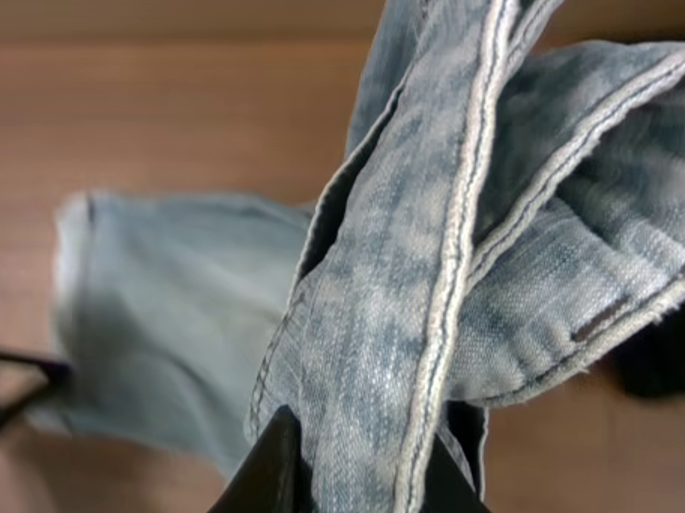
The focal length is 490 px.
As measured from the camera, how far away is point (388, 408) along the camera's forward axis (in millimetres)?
69

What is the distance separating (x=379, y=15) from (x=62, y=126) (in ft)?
1.078

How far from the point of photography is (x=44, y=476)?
369mm

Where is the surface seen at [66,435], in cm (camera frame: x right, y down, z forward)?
(-21.0, 13.7, 37.7)

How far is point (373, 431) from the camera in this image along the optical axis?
69 millimetres

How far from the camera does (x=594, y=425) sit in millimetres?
314

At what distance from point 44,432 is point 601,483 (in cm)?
40.2

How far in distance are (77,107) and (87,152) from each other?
0.195ft

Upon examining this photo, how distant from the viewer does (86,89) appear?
0.499m

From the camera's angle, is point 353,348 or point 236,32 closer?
point 353,348

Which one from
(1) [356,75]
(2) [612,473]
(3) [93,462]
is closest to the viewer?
(2) [612,473]

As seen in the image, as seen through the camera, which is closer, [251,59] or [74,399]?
[74,399]

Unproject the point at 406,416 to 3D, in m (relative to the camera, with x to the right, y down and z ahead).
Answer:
(0.009, 0.022, 0.068)

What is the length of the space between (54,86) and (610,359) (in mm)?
572

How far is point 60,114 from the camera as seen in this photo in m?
0.494

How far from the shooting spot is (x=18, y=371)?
40.1cm

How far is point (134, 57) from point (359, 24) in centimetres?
24.1

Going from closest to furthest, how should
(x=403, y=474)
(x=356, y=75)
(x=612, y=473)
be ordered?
(x=403, y=474) < (x=612, y=473) < (x=356, y=75)

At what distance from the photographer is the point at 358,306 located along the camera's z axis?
3.06 inches

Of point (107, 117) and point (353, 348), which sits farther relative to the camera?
point (107, 117)

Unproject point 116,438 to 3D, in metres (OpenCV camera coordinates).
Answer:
(-0.169, 0.137, 0.369)

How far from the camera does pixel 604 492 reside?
0.986 feet

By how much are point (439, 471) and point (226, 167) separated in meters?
0.402
